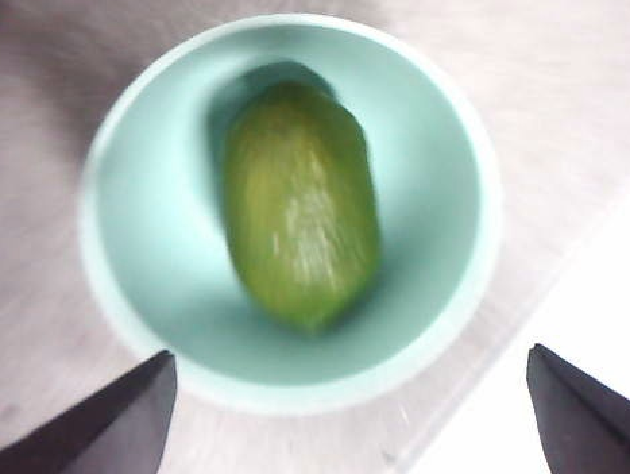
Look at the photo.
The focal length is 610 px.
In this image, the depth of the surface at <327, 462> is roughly 27.6 centimetres.
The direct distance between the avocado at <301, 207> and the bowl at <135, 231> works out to 5.6 centimetres.
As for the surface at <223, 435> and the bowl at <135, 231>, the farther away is the surface at <223, 435>.
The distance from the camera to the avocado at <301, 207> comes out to 18.4 centimetres.
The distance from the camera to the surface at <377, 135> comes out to 21.3 centimetres.
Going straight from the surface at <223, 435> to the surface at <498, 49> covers 19.3 centimetres.
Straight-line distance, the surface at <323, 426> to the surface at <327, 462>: 1.8 centimetres.
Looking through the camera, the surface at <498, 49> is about 22.5 centimetres away.
